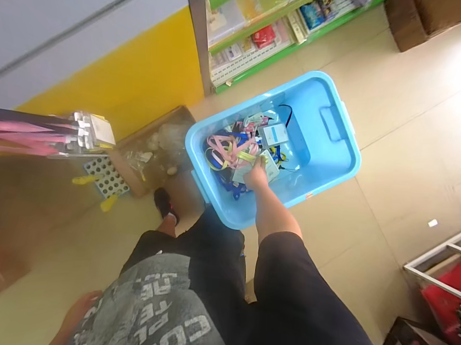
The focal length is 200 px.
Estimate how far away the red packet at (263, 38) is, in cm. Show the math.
Opposite edges: (253, 42), (274, 31)
Physical size ≈ 12.5 cm
Apparent size = √((274 - 253)² + (42 - 31)²) = 24 px
Distance from the camera = focal length · physical size / apparent size = 200 · 12.5 / 24 = 104.2 cm
